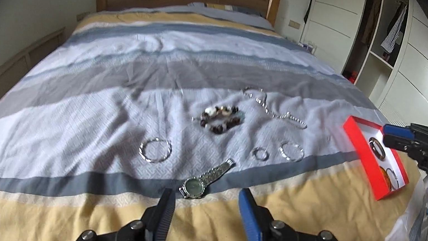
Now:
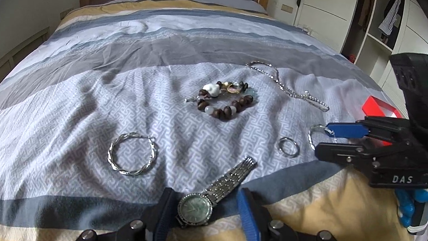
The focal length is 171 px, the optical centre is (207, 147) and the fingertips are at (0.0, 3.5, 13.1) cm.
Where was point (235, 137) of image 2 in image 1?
[224, 145]
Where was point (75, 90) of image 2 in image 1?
[109, 102]
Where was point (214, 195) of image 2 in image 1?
[206, 180]
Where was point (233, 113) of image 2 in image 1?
[224, 130]
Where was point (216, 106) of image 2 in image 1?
[213, 124]
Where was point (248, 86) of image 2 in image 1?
[239, 109]
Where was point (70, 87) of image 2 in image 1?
[104, 98]
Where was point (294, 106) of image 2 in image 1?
[272, 125]
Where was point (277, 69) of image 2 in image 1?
[267, 93]
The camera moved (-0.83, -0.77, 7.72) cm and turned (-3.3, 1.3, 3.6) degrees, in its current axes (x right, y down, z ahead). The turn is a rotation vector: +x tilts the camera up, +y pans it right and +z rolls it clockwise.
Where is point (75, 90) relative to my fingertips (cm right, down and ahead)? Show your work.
In image 1: (109, 102)
Lens distortion: too large to triangulate
Depth by eye ≈ 15.5 cm
Right of the camera ≈ -16.3 cm
Down from the camera ≈ -7.1 cm
From the fingertips = (right, down, depth) - fingertips = (-16.3, -7.1, 15.5) - (0.0, 3.5, 13.1) = (-16.3, -10.6, 2.4) cm
If I closed now, would that point be between the fingertips? no
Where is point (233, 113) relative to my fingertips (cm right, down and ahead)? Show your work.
In image 1: (224, 130)
Lens distortion: small
Corrected for the turn = (224, 130) rotated by (3.3, -1.3, -3.6) degrees = (219, 119)
Shift in x = 219 - 233 = -14 px
Pixels from centre = 219 - 207 = 12 px
Depth = (focal length × move right - pixels from centre × move ahead) / shift = (171 × (-0.83) - 12 × 7.72) / (-14) = (-141.93 - 92.64) / (-14) = -234.57 / (-14) = 16.8 cm
Right of the camera ≈ 2.7 cm
Down from the camera ≈ -3.4 cm
From the fingertips = (right, down, depth) - fingertips = (2.7, -3.4, 16.8) - (0.0, 3.5, 13.1) = (2.7, -6.9, 3.7) cm
If I closed now, would that point be between the fingertips? no
